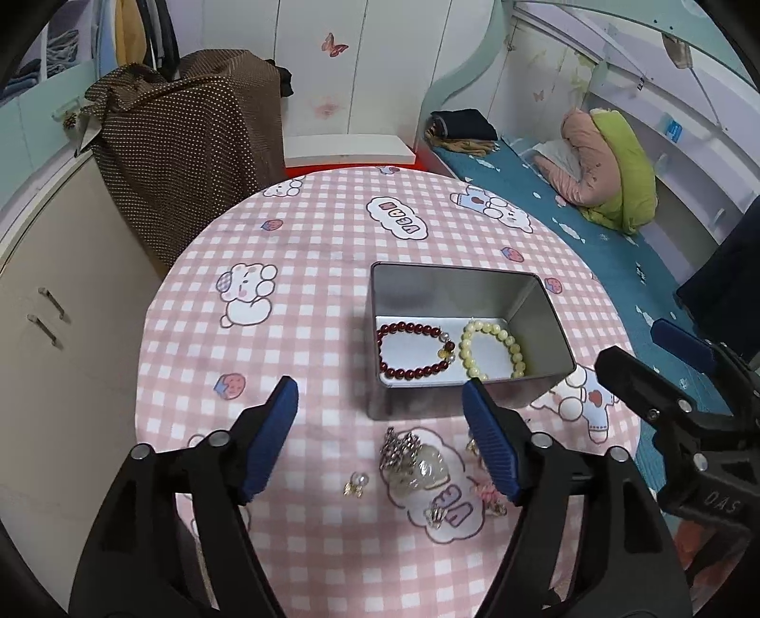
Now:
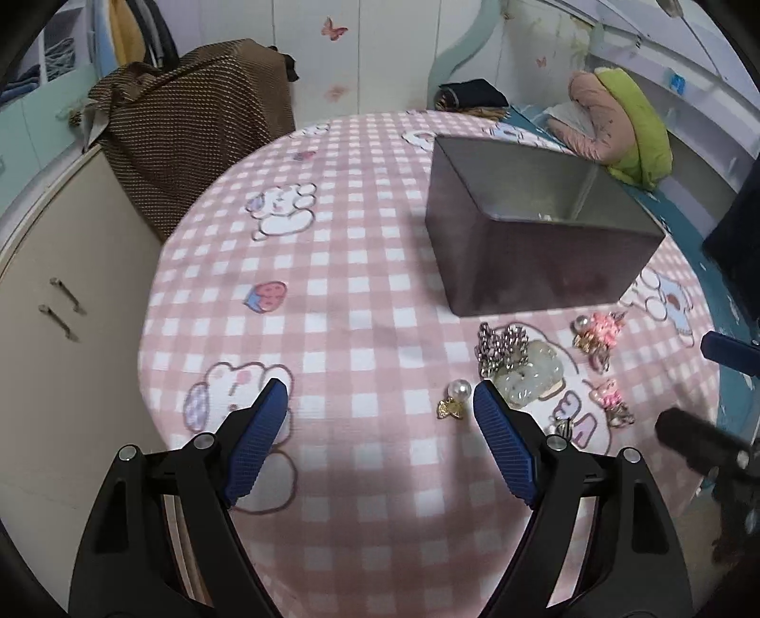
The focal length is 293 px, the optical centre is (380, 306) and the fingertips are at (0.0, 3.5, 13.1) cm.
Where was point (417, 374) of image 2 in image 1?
[333, 462]
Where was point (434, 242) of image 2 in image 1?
[366, 349]
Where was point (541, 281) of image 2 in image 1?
[450, 394]
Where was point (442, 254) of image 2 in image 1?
[369, 364]
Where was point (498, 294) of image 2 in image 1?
[409, 404]
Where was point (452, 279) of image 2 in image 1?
[370, 391]
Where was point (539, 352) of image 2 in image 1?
[429, 456]
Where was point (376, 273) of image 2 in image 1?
[314, 376]
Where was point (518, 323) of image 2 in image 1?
[420, 429]
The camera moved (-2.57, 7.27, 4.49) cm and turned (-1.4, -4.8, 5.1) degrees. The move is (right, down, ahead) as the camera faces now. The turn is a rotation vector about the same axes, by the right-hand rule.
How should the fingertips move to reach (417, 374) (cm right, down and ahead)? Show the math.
Match in image 1: (333, 462)
Lens distortion: too large to triangulate
Depth ≈ 14.0 cm
Right of the camera = (x - centre x) × depth / focal length = (417 - 380) × 14.0 / 293 = 1.8 cm
Down from the camera = (y - centre y) × depth / focal length = (374 - 306) × 14.0 / 293 = 3.2 cm
From the fingertips = (right, down, depth) - fingertips = (1.8, 3.2, 14.0) - (0.0, 3.5, 13.1) = (1.8, -0.3, 0.9) cm
Between the fingers? maybe
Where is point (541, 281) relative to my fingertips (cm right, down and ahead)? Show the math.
Match in image 1: (450, 394)
Lens distortion: too large to triangulate
Depth ≈ 14.0 cm
Right of the camera ≈ 8.7 cm
Down from the camera ≈ -1.3 cm
From the fingertips = (right, down, depth) - fingertips = (8.7, -1.3, 14.0) - (0.0, 3.5, 13.1) = (8.7, -4.8, 0.9) cm
Between the fingers? no
